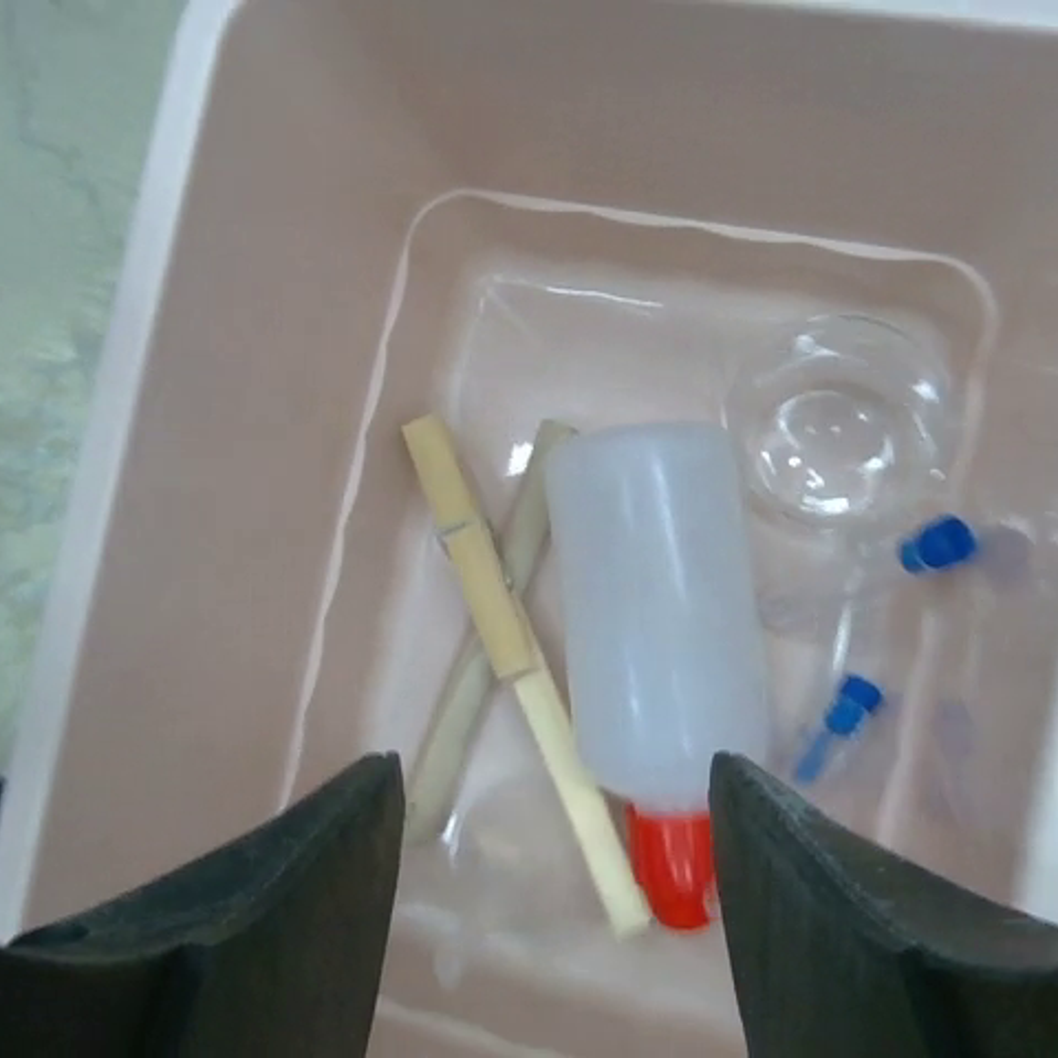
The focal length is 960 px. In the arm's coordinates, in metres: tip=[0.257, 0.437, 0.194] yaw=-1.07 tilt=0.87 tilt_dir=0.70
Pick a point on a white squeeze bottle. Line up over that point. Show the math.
White squeeze bottle: pixel (664, 640)
Where the gripper would land: (656, 719)
Offset right in the picture ≈ 0.002 m
Offset up in the picture ≈ 0.023 m
Picture right, in the arm's axes = (cos(yaw), sin(yaw)) = (cos(-1.07), sin(-1.07)) = (0.480, -0.877)
Picture up, in the arm's axes = (-sin(yaw), cos(yaw)) = (0.877, 0.480)
Move = offset right * picture right + offset up * picture up = 0.002 * (0.480, -0.877) + 0.023 * (0.877, 0.480) = (0.021, 0.009) m
New position = tip + move = (0.257, 0.437) + (0.021, 0.009) = (0.278, 0.446) m
Length of the move = sqrt(0.021^2 + 0.009^2) = 0.023 m
Lined up before the move (within 0.02 m)? 0.023 >= 0.02, so no
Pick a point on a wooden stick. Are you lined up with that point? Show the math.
Wooden stick: pixel (501, 622)
Where the gripper would land: (656, 719)
Offset right in the picture ≈ -0.055 m
Offset up in the picture ≈ 0.029 m
Picture right, in the arm's axes = (cos(yaw), sin(yaw)) = (cos(-1.07), sin(-1.07)) = (0.480, -0.877)
Picture up, in the arm's axes = (-sin(yaw), cos(yaw)) = (0.877, 0.480)
Move = offset right * picture right + offset up * picture up = -0.055 * (0.480, -0.877) + 0.029 * (0.877, 0.480) = (-0.001, 0.062) m
New position = tip + move = (0.257, 0.437) + (-0.001, 0.062) = (0.256, 0.499) m
Length of the move = sqrt((-0.001)^2 + 0.062^2) = 0.062 m
Lined up (within 0.02 m)? 0.062 >= 0.02, so no
